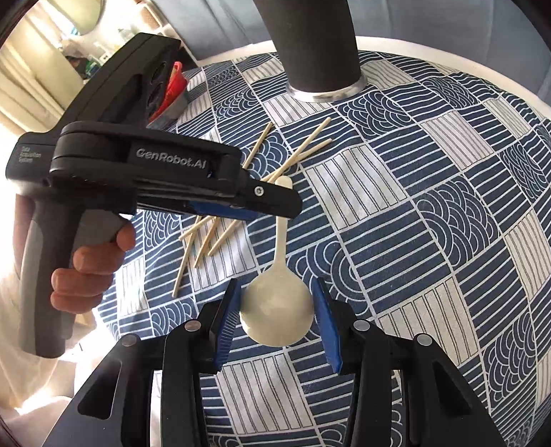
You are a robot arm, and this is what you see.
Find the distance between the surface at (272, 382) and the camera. Approx. 14.3cm.
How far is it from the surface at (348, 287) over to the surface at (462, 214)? Approx. 12.5cm.
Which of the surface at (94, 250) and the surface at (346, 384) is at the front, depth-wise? The surface at (94, 250).
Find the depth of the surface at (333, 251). Approx. 17.2cm.
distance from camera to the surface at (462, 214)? Approx. 14.2cm.
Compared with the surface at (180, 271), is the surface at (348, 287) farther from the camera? No.
